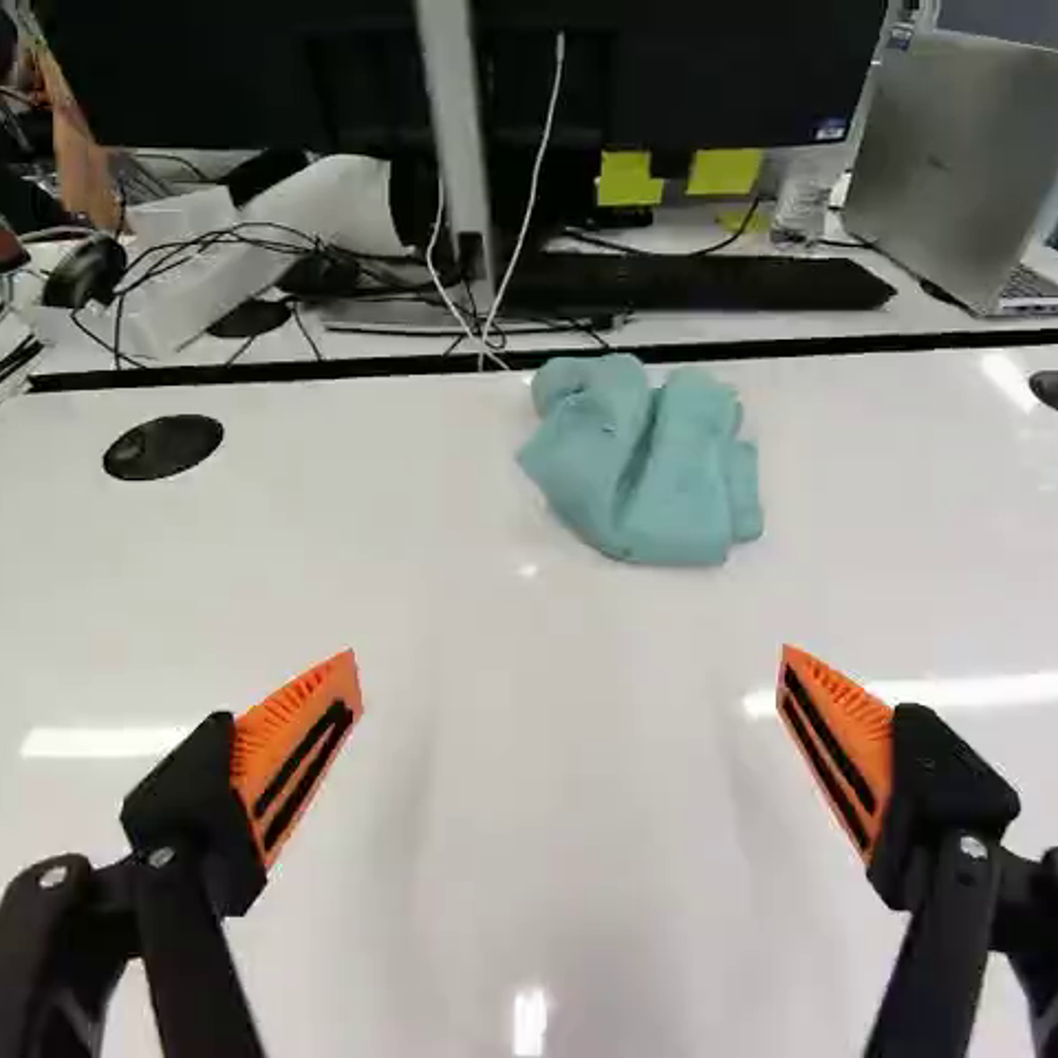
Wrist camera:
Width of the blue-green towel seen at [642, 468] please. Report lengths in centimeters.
Roughly 18.8 cm.
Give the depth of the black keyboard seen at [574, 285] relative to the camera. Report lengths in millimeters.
Depth: 572 mm.
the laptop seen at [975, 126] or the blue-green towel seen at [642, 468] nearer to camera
The blue-green towel, I think.
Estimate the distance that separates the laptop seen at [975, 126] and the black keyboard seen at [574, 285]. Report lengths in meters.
About 0.455 m apart.
